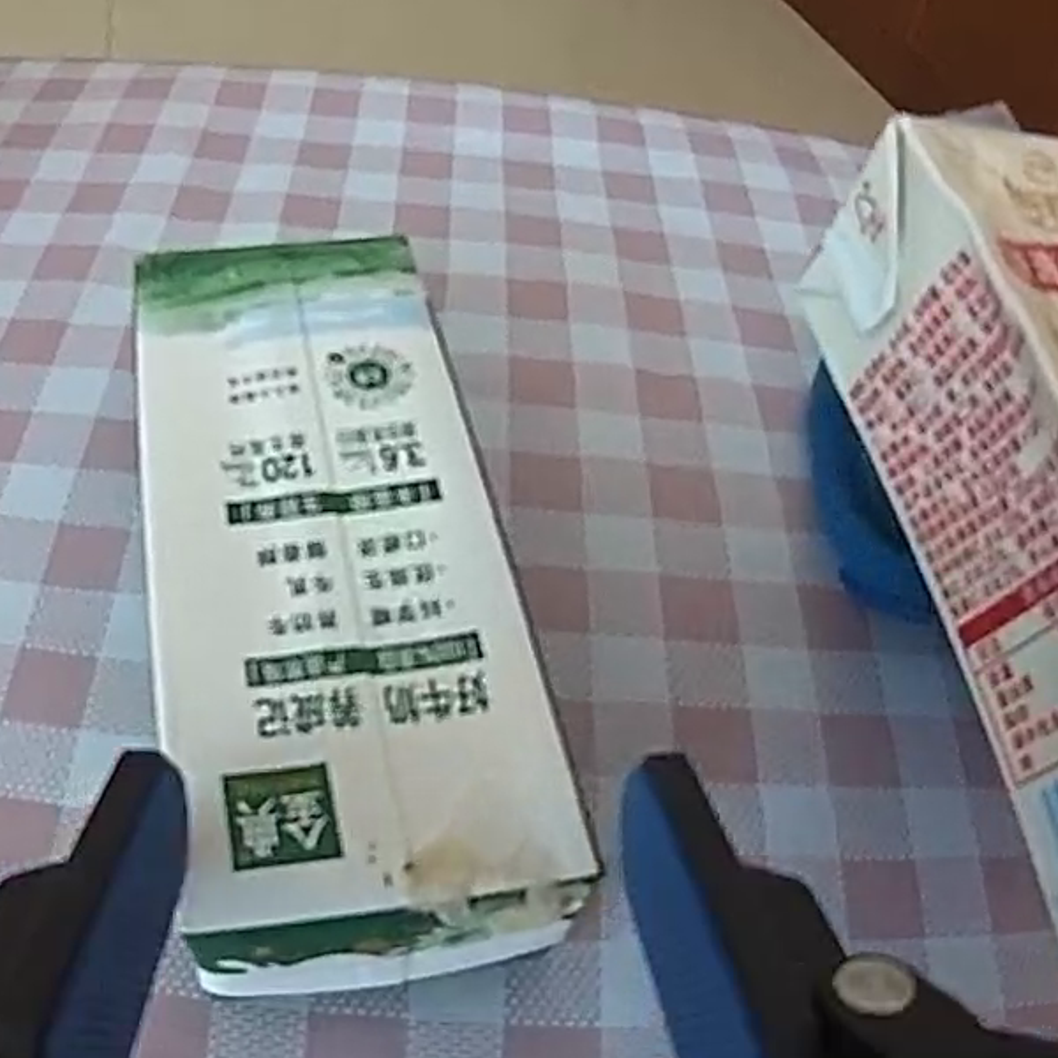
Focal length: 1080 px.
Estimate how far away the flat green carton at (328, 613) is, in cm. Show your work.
Physical size ≈ 5.1 cm
Endpoints: (151, 633), (517, 592)
Size in pixels = sqrt((517 - 151)^2 + (633 - 592)^2) = 368 px
Distance = focal length * physical size / size in pixels = 1080 * 5.1 / 368 = 15.0 cm
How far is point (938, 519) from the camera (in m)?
0.123
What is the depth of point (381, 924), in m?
0.123
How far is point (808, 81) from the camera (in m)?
1.358
